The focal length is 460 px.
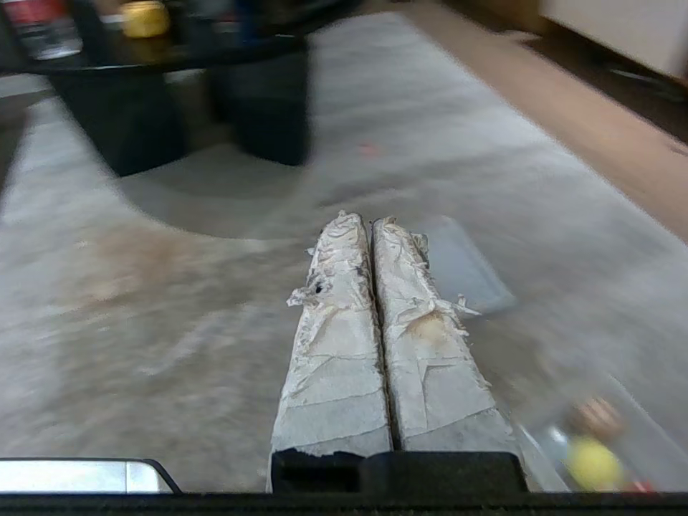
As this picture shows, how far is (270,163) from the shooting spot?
1.28 m

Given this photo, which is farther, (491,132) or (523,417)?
(491,132)

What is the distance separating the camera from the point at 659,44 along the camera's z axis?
138.2 centimetres

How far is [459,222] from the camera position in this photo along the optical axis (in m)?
1.08

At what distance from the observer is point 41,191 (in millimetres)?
1239

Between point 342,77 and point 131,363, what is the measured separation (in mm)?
1226

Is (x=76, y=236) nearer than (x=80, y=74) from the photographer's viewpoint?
No

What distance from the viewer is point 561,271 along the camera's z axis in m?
0.96

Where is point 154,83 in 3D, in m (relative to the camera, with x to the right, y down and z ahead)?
(-0.472, -0.433, 1.131)

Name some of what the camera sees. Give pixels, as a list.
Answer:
- clear box [648,438]

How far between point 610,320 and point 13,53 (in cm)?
119.5

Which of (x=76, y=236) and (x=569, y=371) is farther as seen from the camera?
(x=76, y=236)

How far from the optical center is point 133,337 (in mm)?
885

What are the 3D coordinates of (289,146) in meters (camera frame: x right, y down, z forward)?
(-0.146, -0.295, 1.224)

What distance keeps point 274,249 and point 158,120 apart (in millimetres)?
513

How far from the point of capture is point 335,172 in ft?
4.05

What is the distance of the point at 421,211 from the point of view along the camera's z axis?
1.11m

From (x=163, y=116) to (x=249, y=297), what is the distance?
60.1cm
